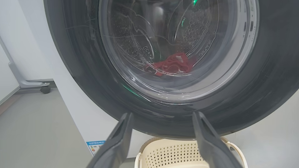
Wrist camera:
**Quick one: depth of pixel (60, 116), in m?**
0.726 metres

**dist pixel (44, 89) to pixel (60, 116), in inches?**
10.6 inches

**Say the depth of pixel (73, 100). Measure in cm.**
36.3 centimetres

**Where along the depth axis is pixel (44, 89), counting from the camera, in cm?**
88.9 centimetres

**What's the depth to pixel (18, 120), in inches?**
28.3 inches

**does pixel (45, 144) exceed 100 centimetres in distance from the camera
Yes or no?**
No

